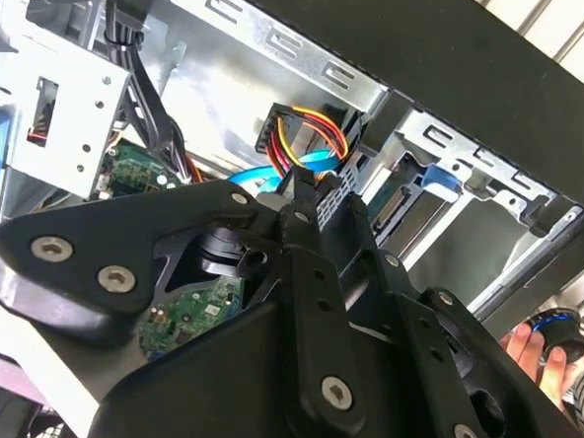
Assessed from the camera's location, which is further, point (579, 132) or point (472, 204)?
point (472, 204)

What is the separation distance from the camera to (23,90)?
14.6cm

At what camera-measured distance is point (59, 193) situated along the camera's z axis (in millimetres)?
319

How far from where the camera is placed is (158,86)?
0.24m

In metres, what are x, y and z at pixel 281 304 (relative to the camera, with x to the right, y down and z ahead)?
(-0.002, 0.018, 0.084)

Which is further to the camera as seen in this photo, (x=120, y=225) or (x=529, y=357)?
(x=529, y=357)

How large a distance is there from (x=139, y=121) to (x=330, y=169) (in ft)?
0.37

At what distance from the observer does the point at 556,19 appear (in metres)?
0.29

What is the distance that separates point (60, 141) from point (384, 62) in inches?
5.05

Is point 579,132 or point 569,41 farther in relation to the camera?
point 569,41

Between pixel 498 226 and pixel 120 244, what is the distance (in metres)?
0.21

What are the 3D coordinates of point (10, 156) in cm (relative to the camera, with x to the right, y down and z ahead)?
(-11.5, -2.6, 16.0)

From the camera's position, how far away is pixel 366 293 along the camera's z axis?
11.4 cm

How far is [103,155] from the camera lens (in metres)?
0.16

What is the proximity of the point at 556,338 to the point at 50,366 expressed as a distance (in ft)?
1.57

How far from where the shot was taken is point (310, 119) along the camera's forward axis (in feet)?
0.69

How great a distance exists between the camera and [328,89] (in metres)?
0.14

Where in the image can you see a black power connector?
(271, 118)
